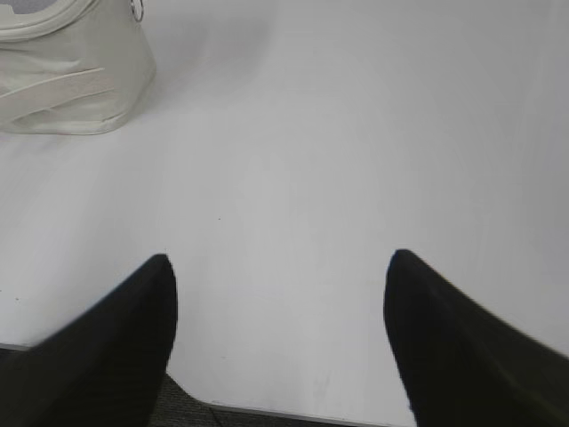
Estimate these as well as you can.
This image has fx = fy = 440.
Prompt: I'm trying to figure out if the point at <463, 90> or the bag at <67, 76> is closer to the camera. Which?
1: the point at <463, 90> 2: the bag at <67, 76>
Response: 2: the bag at <67, 76>

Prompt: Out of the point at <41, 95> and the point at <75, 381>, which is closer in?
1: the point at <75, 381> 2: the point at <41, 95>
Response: 1: the point at <75, 381>

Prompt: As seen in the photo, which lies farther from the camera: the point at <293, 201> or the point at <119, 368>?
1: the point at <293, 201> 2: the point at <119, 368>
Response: 1: the point at <293, 201>

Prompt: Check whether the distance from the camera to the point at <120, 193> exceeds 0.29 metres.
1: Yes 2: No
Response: 1: Yes

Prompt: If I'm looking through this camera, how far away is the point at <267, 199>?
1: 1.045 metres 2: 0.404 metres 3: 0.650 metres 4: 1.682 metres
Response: 2: 0.404 metres

